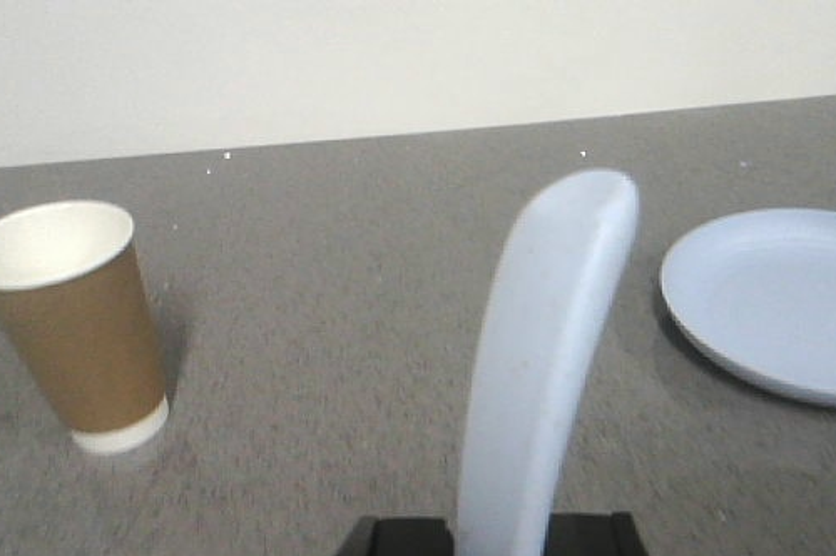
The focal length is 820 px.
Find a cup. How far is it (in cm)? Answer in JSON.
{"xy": [62, 291], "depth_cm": 41.3}
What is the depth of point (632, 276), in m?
0.636
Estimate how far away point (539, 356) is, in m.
0.093
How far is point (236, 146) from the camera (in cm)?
86.9
